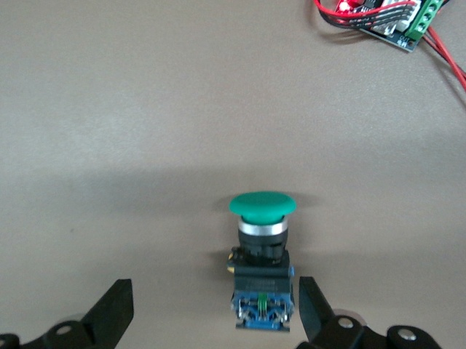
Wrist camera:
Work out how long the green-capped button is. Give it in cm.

3.8 cm.

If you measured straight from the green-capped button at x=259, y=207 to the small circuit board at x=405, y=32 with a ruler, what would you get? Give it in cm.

12.5 cm.

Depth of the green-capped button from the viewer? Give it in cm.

16.2 cm.

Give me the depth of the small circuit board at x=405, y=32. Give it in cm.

15.3 cm.

